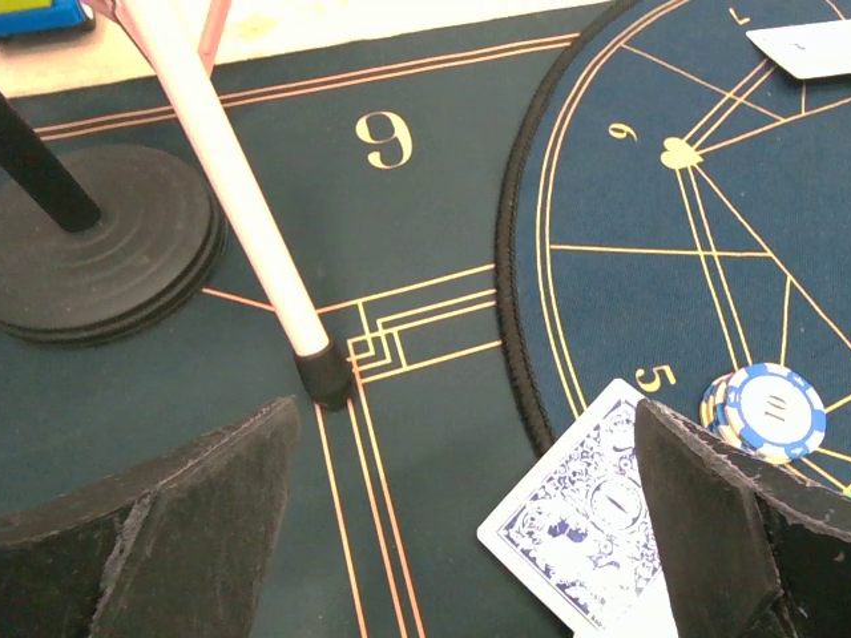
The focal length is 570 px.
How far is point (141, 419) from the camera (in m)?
0.229
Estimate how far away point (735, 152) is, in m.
0.314
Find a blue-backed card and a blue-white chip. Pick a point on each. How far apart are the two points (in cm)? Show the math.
Blue-backed card: pixel (567, 534), depth ≈ 20.8 cm
Blue-white chip: pixel (774, 406), depth ≈ 22.5 cm
Offset across the image ≈ 9.5 cm
Depth offset = 22.5 - 20.8 = 1.7 cm
Distance = sqrt(offset across the image^2 + depth offset^2) = sqrt(9.5^2 + 1.7^2) = 9.7 cm
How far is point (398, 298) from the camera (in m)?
0.262
